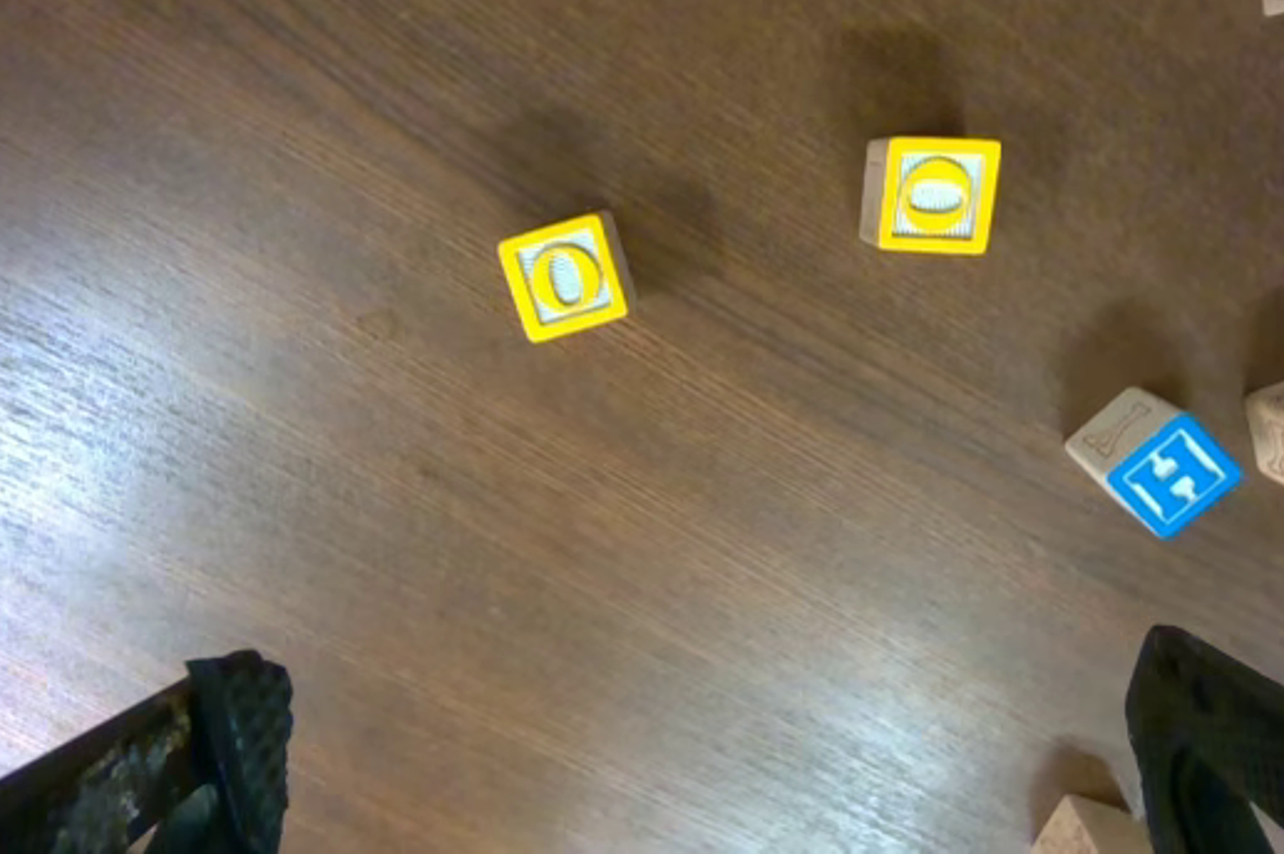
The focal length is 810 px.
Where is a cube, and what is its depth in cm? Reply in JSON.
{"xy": [1143, 445], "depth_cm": 23.8}
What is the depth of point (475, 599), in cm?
29.5
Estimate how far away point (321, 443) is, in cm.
28.0
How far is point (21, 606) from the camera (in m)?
0.30
